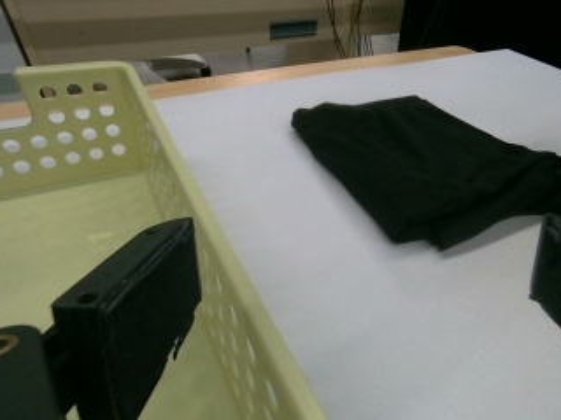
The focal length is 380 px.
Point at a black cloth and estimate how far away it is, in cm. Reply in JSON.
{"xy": [439, 179], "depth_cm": 29.4}
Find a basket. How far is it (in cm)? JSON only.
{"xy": [69, 179], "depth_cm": 27.6}
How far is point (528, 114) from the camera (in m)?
0.442
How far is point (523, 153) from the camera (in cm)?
32.1
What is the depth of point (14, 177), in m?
0.258
